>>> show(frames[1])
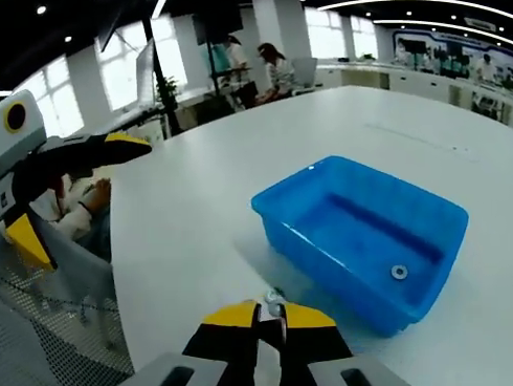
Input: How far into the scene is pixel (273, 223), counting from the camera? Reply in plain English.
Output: Roughly 0.179 m.
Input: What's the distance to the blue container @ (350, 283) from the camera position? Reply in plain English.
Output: It's 0.127 m away.
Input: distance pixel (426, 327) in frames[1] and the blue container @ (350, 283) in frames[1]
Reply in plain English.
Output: roughly 0.082 m
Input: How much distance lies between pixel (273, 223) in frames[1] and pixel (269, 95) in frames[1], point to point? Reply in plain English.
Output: They're about 2.126 m apart.
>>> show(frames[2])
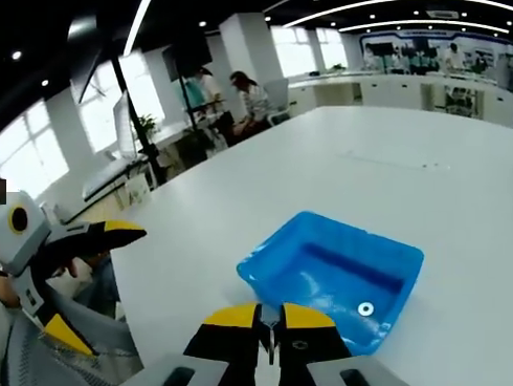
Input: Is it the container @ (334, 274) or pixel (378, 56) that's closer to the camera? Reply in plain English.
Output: Pretty sure it's the container @ (334, 274).
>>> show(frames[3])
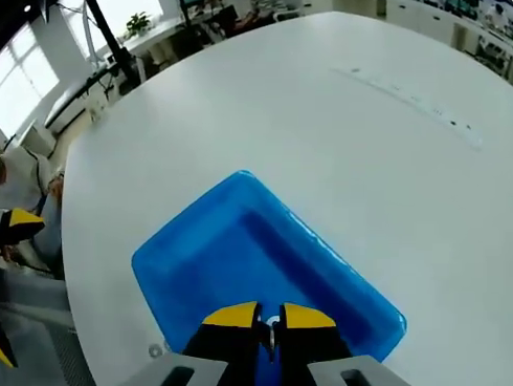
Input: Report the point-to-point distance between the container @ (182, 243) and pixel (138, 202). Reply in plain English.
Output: It's about 0.127 m.
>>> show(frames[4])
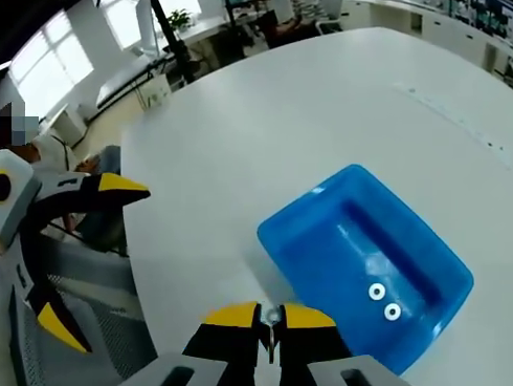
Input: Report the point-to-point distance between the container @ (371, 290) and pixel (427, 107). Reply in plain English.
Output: Close to 0.362 m.
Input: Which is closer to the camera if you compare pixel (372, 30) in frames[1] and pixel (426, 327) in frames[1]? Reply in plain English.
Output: It looks like pixel (426, 327) in frames[1] is nearer.
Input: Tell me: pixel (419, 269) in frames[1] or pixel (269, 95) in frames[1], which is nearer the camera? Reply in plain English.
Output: Pixel (419, 269) in frames[1] is in front.
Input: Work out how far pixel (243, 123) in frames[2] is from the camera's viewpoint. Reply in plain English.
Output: It's about 2.251 m away.
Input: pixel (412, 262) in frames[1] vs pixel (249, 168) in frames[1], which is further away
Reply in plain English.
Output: I think pixel (249, 168) in frames[1].
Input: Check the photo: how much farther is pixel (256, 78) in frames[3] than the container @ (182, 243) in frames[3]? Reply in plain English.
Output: 0.198 m more distance.
